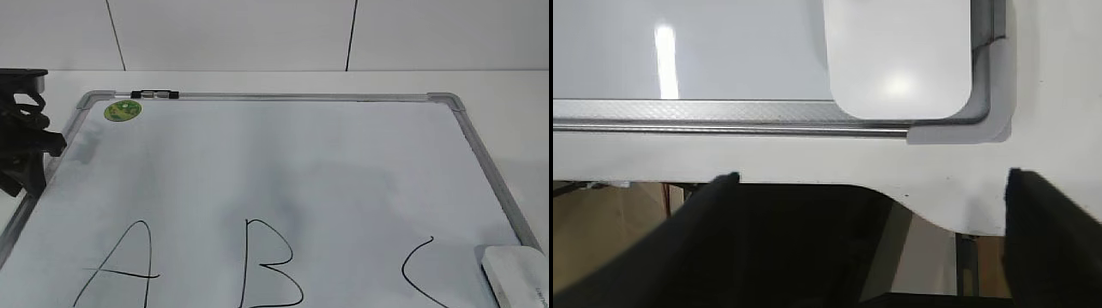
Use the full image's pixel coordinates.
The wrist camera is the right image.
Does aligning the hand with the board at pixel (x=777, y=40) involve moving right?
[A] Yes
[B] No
B

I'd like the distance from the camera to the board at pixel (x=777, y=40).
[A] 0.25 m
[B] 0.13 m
A

